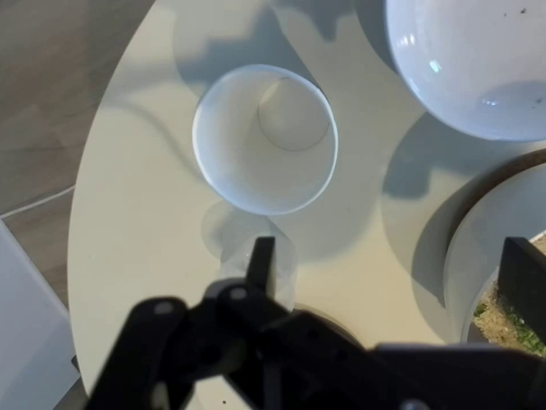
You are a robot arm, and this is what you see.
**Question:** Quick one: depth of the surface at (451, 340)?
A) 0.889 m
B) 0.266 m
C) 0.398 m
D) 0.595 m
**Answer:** C

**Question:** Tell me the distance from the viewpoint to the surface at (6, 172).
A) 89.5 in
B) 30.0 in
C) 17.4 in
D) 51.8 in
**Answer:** D

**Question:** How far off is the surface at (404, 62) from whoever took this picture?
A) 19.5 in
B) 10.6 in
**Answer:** B

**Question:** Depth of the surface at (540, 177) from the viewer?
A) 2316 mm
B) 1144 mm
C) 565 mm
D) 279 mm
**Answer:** D

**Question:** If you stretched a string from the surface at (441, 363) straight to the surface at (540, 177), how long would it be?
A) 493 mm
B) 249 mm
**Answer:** B

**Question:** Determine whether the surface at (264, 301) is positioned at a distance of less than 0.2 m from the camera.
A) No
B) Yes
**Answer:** B

